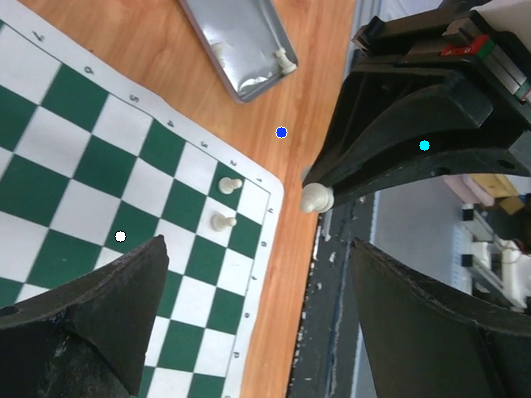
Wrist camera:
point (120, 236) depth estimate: 268 mm
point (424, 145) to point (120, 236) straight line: 215 mm
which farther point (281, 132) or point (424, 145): Point (281, 132)
